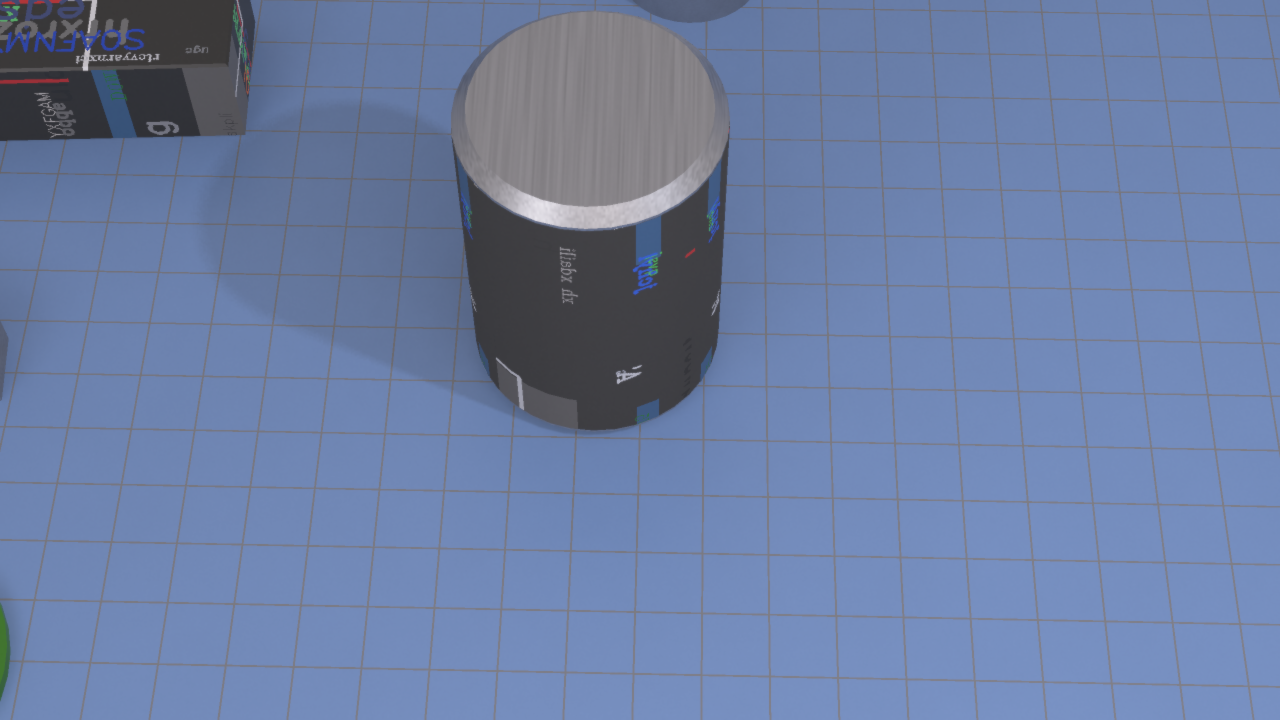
Tell me how far it is between the can @ x=593, y=215 and the surface at x=709, y=9. (in meters)
Approx. 0.193 m.
What is the Euclidean distance between the surface at x=557, y=140 and the surface at x=383, y=19 (meters)?
Approx. 0.189 m.
So how far away from us is the surface at x=557, y=140 in this picture (meters)?
Approx. 0.556 m.
How far from the camera would you say the can @ x=593, y=215 is (meters)?
Approx. 0.545 m.
How much distance separates the camera from the surface at x=709, y=9 (meters)?
Approx. 0.717 m.
Report the depth value at the surface at x=383, y=19. (in meters)
Approx. 0.724 m.
Estimate depth: the surface at x=558, y=163. (in meters)
Approx. 0.552 m.
